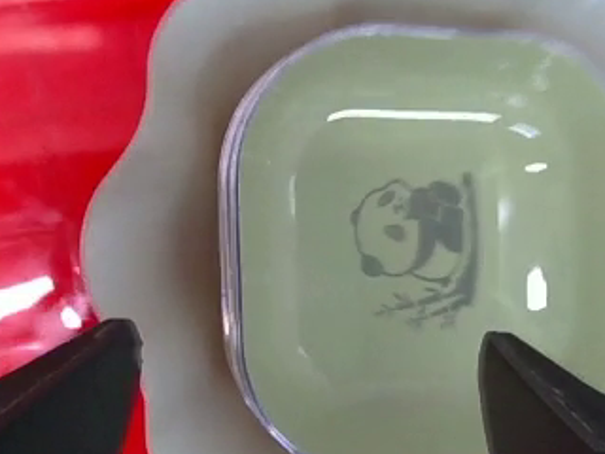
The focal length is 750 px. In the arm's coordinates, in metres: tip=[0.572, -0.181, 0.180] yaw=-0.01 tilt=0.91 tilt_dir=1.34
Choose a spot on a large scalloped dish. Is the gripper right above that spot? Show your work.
Large scalloped dish: pixel (186, 231)
Where the gripper would land: (236, 309)
Gap right in the image ≈ -0.016 m
Gap up in the image ≈ 0.025 m
Image right, in the arm's axes = (cos(yaw), sin(yaw)) = (cos(-0.01), sin(-0.01)) = (1.000, -0.010)
Image up, in the arm's axes = (-sin(yaw), cos(yaw)) = (0.010, 1.000)
Move = gap right · image right + gap up · image up = -0.016 · (1.000, -0.010) + 0.025 · (0.010, 1.000) = (-0.016, 0.025) m
Target = tip + move = (0.572, -0.181) + (-0.016, 0.025) = (0.556, -0.156) m
Length of the move = √((-0.016)² + 0.025²) = 0.030 m
Lined up (within 0.02 m)? 0.030 ≥ 0.02, so no
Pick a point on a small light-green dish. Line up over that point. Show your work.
Small light-green dish: pixel (430, 271)
Where the gripper would land: (236, 309)
Gap right in the image ≈ 0.084 m
Gap up in the image ≈ 0.012 m
Image right, in the arm's axes = (cos(yaw), sin(yaw)) = (cos(-0.01), sin(-0.01)) = (1.000, -0.010)
Image up, in the arm's axes = (-sin(yaw), cos(yaw)) = (0.010, 1.000)
Move = gap right · image right + gap up · image up = 0.084 · (1.000, -0.010) + 0.012 · (0.010, 1.000) = (0.084, 0.011) m
Target = tip + move = (0.572, -0.181) + (0.084, 0.011) = (0.656, -0.170) m
Length of the move = √(0.084² + 0.011²) = 0.085 m
Lined up before moving (within 0.02 m)? 0.085 ≥ 0.02, so no
